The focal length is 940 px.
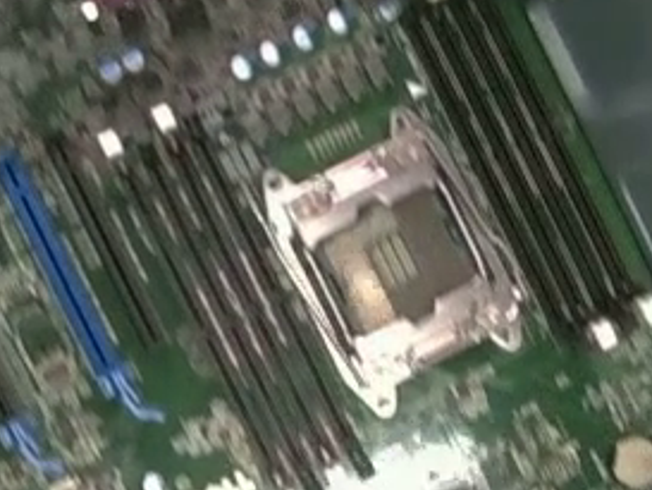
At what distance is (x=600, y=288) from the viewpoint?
14.89 inches

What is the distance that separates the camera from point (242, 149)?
362 millimetres

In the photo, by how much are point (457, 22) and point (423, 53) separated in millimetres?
18

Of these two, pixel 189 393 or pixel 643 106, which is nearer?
pixel 643 106

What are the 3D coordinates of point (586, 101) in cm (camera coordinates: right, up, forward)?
(10.1, 5.6, 37.3)

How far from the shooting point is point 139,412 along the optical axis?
342 millimetres

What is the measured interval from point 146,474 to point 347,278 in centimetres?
10.7

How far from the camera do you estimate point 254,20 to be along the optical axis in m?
0.364

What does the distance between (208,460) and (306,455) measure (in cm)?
3.8

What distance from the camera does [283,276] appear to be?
0.363 m

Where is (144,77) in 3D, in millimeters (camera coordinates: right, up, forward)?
(-70, 64, 357)

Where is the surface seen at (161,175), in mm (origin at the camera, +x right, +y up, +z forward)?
(-63, 27, 357)

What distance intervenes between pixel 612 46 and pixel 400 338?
132 mm

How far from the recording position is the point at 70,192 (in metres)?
0.353

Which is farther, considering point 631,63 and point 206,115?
point 206,115

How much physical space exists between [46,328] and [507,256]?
18.0 centimetres

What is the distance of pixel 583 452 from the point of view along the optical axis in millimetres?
382

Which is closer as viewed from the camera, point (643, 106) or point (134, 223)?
point (643, 106)

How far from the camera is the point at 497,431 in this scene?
1.234 ft

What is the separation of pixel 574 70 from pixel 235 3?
0.444 feet

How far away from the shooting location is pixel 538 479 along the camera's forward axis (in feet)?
1.242
